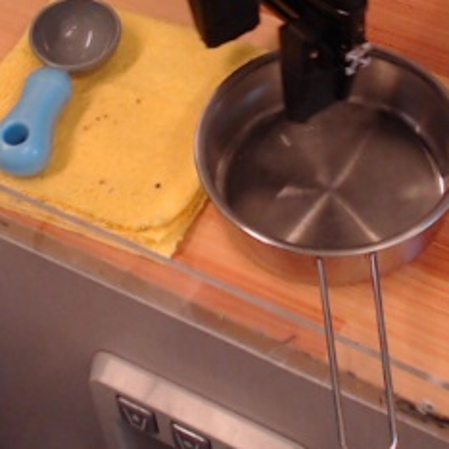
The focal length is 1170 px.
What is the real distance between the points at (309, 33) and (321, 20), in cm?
0.6
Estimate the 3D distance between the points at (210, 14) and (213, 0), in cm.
0.6
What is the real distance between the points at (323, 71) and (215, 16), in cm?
5.9
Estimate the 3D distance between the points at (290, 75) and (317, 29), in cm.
2.6
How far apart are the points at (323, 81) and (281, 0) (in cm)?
3.5
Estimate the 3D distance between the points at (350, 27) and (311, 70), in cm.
2.3
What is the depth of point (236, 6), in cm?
46.1
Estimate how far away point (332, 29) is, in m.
0.395
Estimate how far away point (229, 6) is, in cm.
45.8
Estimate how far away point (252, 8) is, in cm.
46.7
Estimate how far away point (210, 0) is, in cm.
44.9
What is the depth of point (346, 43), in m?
0.391
